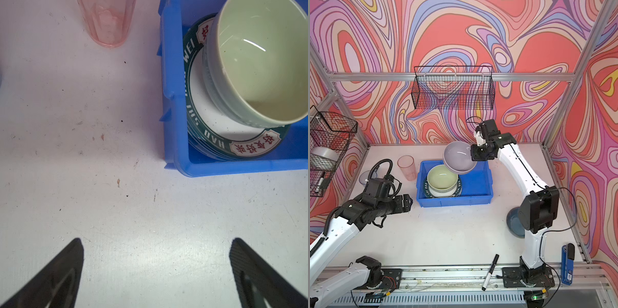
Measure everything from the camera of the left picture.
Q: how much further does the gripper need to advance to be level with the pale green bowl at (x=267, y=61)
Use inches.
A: 8.5 inches.
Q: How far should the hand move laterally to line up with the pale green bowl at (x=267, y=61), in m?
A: Around 0.163 metres to the right.
